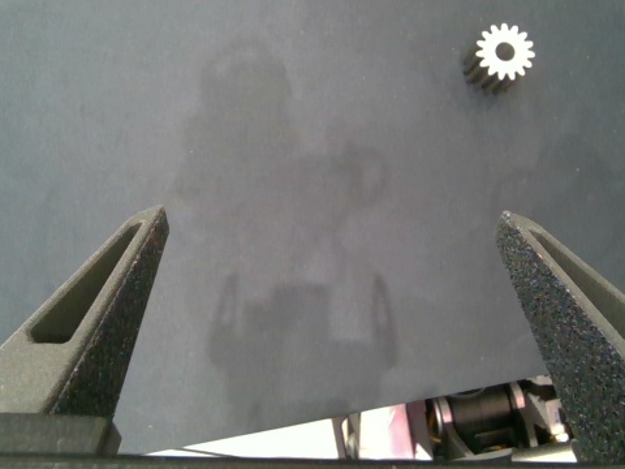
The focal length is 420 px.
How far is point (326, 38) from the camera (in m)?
0.329
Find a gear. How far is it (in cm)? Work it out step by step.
Location: (498, 60)
Edges: (476, 44), (523, 74)
Span in pixels = √((523 − 476)² + (74 − 44)²) = 56 px
Real span ≈ 4.0 cm
Distance from the camera = focal length × real span ÷ span in pixels = 420 × 4.0 ÷ 56 = 30.0 cm
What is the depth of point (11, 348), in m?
0.074
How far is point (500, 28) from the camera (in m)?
0.331
